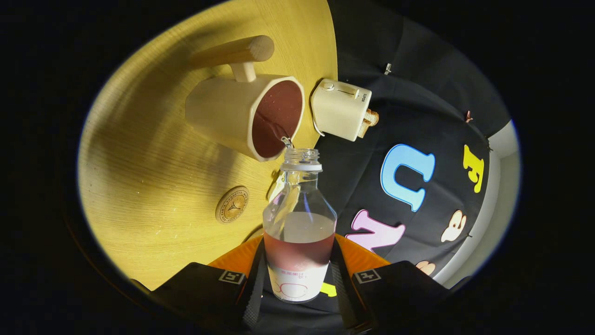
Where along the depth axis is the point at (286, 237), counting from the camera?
9.6cm

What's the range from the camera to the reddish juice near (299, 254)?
9.5cm

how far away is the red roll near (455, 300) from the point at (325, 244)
No red roll in view, so I can't say.

